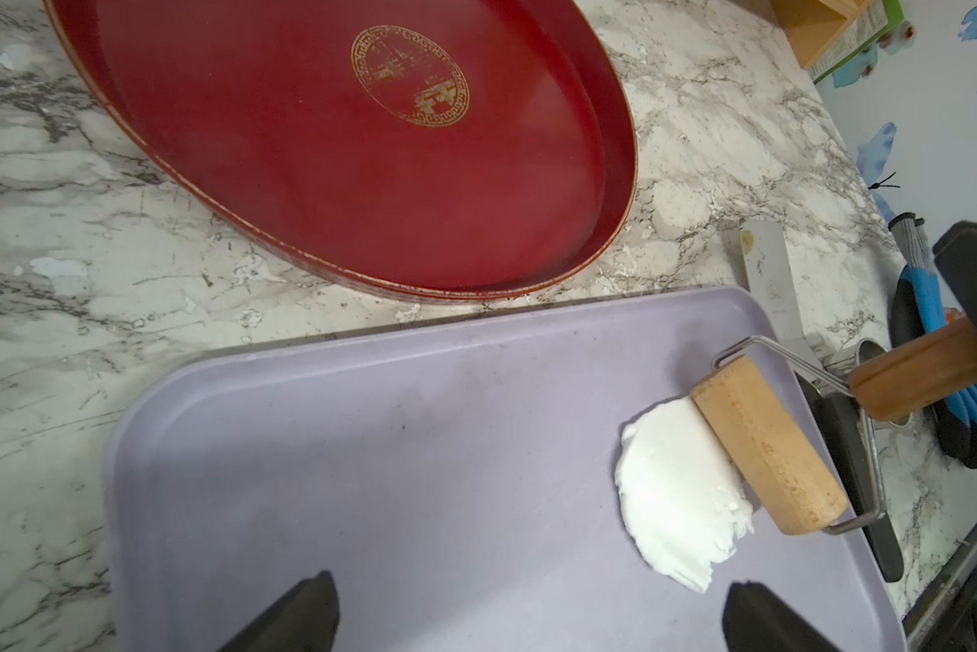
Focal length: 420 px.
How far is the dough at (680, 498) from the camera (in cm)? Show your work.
True size ≈ 9.1 cm
Edge pixels: (631, 423), (721, 561)
Apparent size = √((721 − 631)² + (561 − 423)²) = 165 px
Depth = focal length × true size ÷ apparent size = 420 × 9.1 ÷ 165 = 23.2 cm
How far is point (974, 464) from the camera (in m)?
0.412
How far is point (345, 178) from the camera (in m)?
0.214
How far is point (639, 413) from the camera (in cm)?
25.2
